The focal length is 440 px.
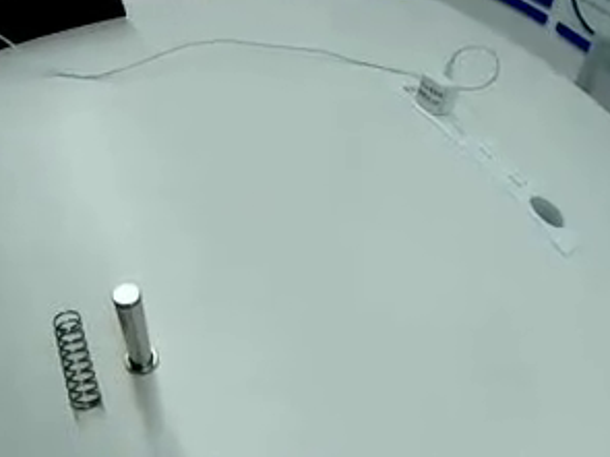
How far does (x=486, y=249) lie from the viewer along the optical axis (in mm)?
314

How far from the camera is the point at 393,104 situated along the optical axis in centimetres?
45.5

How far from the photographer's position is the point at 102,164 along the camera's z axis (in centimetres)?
30.4

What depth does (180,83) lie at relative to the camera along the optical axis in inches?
16.28

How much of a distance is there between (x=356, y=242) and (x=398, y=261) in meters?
0.030

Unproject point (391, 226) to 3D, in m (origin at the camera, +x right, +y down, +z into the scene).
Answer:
(0.063, -0.002, 0.309)

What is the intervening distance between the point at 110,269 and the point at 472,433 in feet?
0.744

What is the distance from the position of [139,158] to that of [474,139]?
336 millimetres

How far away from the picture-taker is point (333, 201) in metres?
0.316

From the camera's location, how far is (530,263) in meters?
0.316

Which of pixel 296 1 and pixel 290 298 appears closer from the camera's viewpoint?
pixel 290 298

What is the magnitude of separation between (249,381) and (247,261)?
0.258ft

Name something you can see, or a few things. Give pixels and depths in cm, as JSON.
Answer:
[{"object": "bare pin", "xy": [131, 327], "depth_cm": 16.9}]

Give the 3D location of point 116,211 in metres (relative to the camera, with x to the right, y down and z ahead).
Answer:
(-0.124, -0.013, 0.270)

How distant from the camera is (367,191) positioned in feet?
1.091

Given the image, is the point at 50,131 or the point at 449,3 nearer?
the point at 50,131

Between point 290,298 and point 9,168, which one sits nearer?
point 290,298

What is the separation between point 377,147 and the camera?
38.2 centimetres
